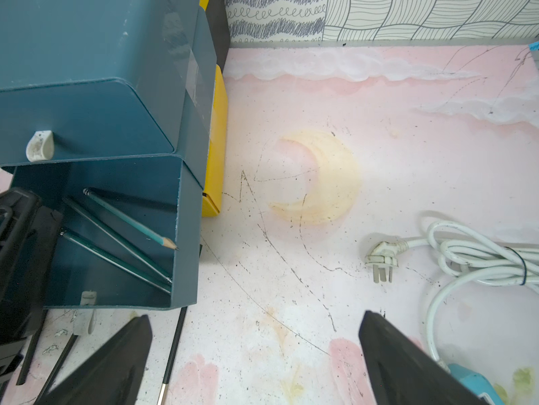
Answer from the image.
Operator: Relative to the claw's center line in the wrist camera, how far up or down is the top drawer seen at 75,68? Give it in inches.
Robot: up by 3.6 in
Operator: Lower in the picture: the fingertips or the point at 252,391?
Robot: the point at 252,391
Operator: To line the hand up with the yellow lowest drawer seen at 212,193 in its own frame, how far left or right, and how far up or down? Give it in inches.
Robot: left by 2.1 in / down by 1.5 in
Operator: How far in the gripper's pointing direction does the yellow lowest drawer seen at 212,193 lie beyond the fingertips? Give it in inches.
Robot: about 7.9 in
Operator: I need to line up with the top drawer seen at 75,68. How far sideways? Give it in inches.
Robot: left by 4.3 in
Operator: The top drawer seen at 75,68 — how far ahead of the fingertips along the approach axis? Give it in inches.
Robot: about 3.6 in
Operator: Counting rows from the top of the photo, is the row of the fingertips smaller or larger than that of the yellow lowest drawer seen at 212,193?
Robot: larger
